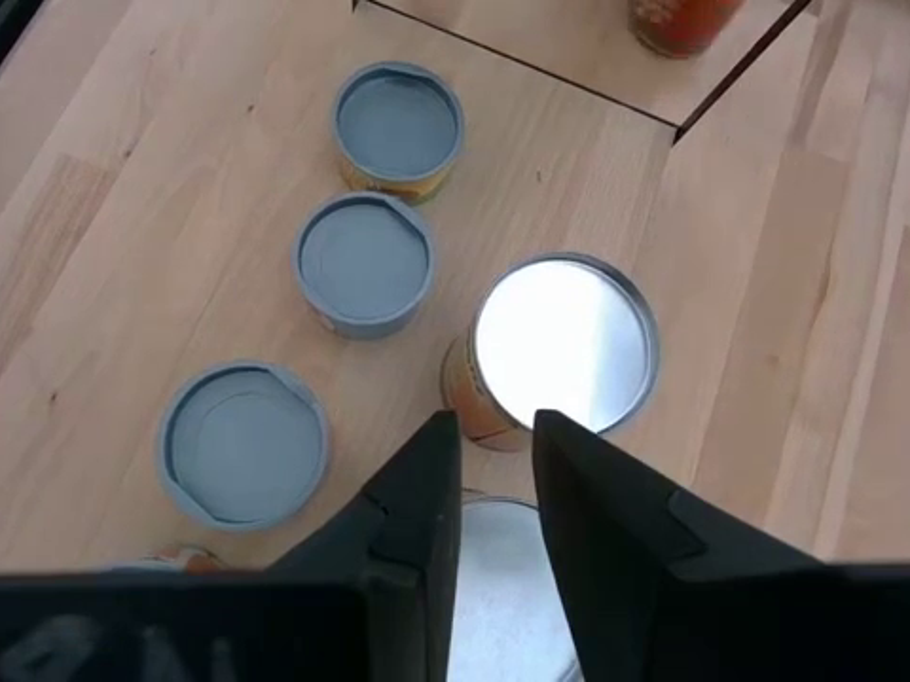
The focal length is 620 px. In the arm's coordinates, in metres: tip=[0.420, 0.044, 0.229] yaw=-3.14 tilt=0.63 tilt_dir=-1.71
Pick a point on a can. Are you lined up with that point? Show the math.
Can: at (397, 112)
Spot straight below the gripper: (424, 485)
Gap right in the image: about -0.023 m
Gap up in the image: about 0.176 m
Image right, in the arm's axes = (cos(yaw), sin(yaw)) = (cos(-3.14), sin(-3.14)) = (-1.000, -0.002)
Image up, in the arm's axes = (-sin(yaw), cos(yaw)) = (0.002, -1.000)
Move = gap right * image right + gap up * image up = -0.023 * (-1.000, -0.002) + 0.176 * (0.002, -1.000) = (0.023, -0.176) m
Target = tip + move = (0.420, 0.044) + (0.023, -0.176) = (0.443, -0.132) m
Length of the move = sqrt(0.023^2 + (-0.176)^2) = 0.177 m
Lined up (within 0.02 m)? 0.177 >= 0.02, so no
